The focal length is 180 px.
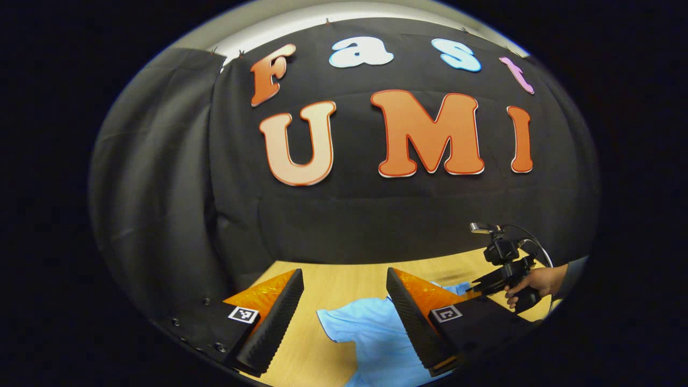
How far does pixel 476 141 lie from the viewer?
0.401 meters

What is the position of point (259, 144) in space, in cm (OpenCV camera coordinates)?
(-33.5, -24.0, 59.9)

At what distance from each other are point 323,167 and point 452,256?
25.65 inches

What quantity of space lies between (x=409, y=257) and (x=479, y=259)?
31.5 cm

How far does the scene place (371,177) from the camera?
0.526 meters

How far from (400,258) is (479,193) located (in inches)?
16.02

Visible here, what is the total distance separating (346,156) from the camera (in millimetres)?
524

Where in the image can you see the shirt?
(371,333)

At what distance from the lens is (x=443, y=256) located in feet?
1.928

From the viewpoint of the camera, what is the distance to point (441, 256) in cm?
59.2

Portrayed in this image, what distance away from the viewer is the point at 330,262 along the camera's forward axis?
0.674m

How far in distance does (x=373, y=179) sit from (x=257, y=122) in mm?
529

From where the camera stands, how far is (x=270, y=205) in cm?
66.9

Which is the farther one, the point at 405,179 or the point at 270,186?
the point at 270,186

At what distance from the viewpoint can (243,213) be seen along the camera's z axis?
2.311 feet

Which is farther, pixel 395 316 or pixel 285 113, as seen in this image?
pixel 285 113

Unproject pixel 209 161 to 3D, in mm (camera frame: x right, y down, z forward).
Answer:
(-707, -217, 685)

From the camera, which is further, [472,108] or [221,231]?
[221,231]
